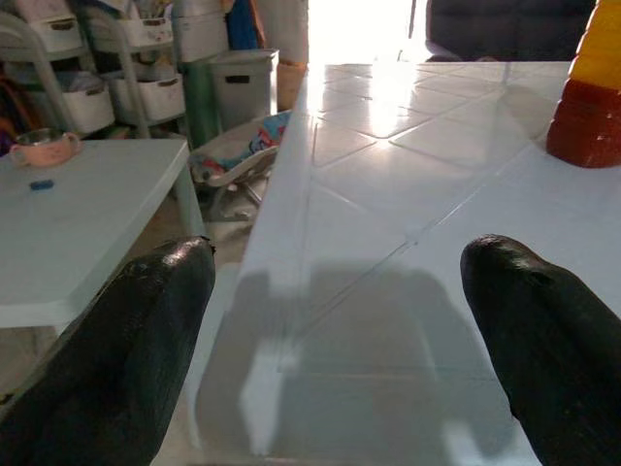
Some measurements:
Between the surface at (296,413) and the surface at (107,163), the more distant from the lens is the surface at (107,163).
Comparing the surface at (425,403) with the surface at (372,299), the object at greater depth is the surface at (372,299).
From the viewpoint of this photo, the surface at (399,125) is 16.3 in away.
